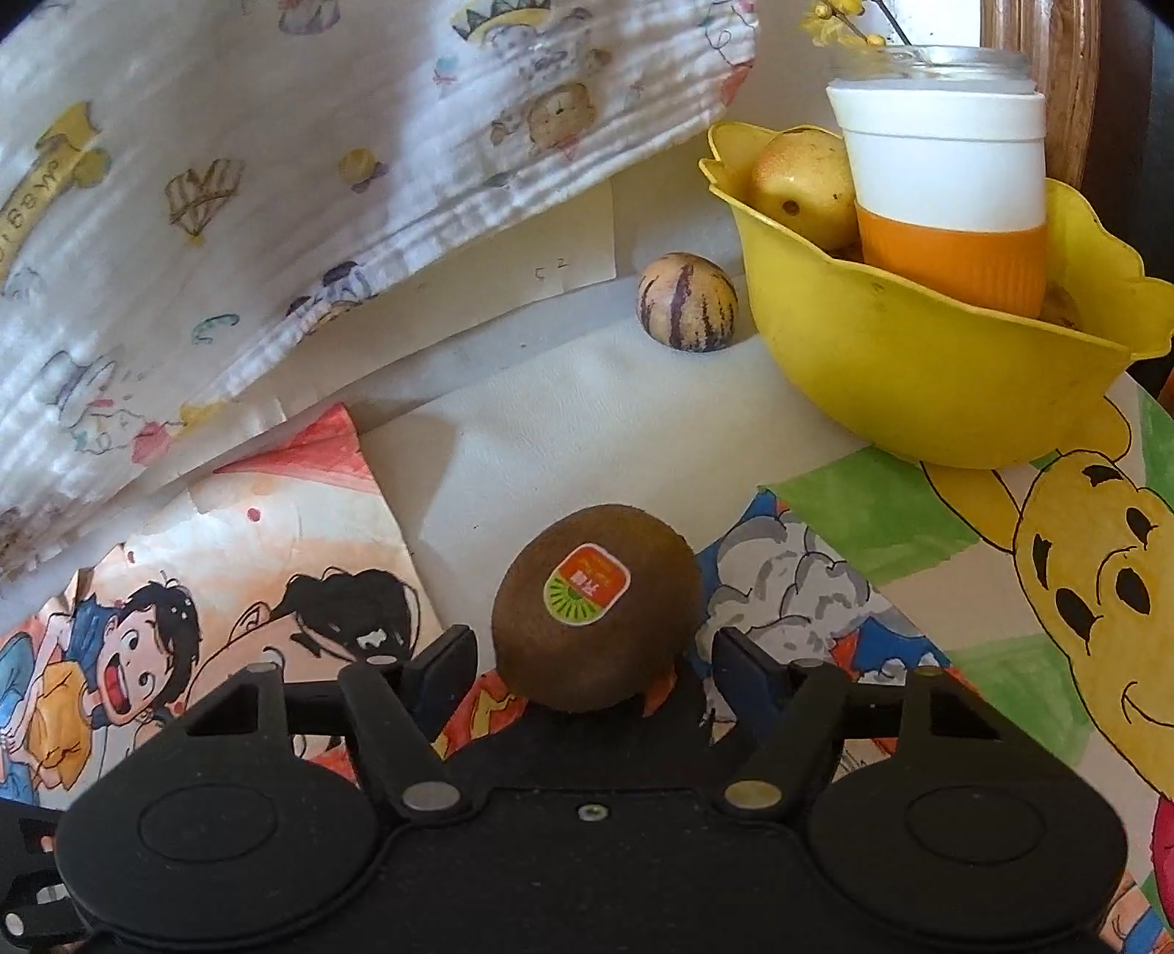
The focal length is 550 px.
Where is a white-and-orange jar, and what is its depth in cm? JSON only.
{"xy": [947, 177], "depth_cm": 12.3}
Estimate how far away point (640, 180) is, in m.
0.228
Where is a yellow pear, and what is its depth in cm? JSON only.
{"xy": [804, 188], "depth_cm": 18.0}
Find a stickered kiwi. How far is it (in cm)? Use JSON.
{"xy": [593, 606], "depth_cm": 13.3}
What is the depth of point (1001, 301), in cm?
14.0
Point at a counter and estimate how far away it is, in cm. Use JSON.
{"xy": [588, 448], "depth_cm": 23.1}
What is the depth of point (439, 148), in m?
0.164
